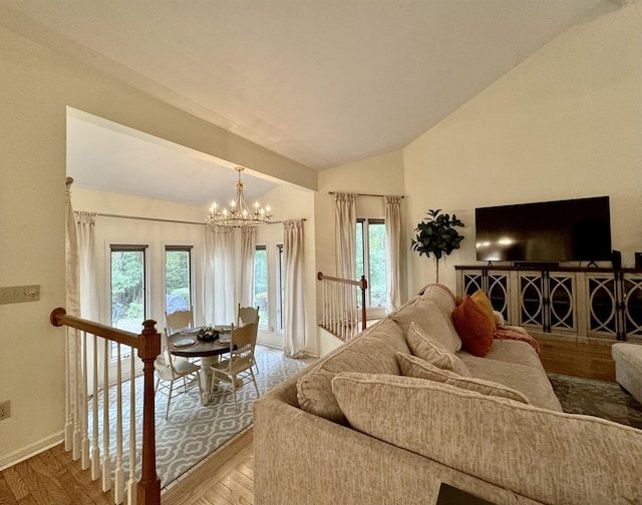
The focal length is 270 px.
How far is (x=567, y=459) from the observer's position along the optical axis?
0.61m

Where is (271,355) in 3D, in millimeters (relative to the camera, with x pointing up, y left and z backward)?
(-1827, 882, -4836)

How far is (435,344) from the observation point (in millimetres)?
1470

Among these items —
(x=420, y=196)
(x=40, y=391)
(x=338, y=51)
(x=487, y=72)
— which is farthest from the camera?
(x=420, y=196)

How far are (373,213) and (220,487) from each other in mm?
4144

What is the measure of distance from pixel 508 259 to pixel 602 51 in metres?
2.83

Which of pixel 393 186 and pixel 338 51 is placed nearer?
pixel 338 51

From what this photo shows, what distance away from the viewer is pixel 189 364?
3.28m

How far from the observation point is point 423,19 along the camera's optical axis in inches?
92.2

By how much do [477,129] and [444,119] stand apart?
0.57m

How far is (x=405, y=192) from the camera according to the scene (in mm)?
5039

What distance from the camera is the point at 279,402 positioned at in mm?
1006

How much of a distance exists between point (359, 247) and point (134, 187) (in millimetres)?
3618

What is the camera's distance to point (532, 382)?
1.69 metres

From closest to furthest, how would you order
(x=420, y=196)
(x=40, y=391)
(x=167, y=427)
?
(x=40, y=391) < (x=167, y=427) < (x=420, y=196)

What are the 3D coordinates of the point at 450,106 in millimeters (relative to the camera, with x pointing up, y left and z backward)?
(2258, -2010, -4211)

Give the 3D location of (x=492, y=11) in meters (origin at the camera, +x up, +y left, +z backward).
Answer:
(2.28, -1.61, -2.57)

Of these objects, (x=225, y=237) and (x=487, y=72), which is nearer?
(x=487, y=72)

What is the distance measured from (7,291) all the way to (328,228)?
363cm

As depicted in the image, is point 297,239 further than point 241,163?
Yes

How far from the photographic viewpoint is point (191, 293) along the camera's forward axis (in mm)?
5043

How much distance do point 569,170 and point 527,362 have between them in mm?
3151

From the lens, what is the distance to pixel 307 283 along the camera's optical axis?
4586mm
